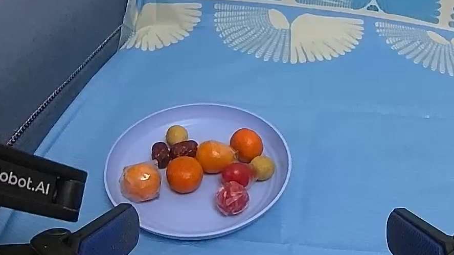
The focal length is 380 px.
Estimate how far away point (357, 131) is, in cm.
46.8
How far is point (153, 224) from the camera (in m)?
0.35
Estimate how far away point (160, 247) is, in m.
0.33
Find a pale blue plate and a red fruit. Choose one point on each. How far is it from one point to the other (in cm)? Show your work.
Pale blue plate: at (174, 215), depth ≈ 36.3 cm
Red fruit: at (233, 197), depth ≈ 35.5 cm
Difference in the image plane ≈ 6.4 cm
Depth difference = 36.3 - 35.5 = 0.8 cm
Total distance = sqrt(difference in the image plane^2 + depth difference^2) = sqrt(6.4^2 + 0.8^2) = 6.4 cm
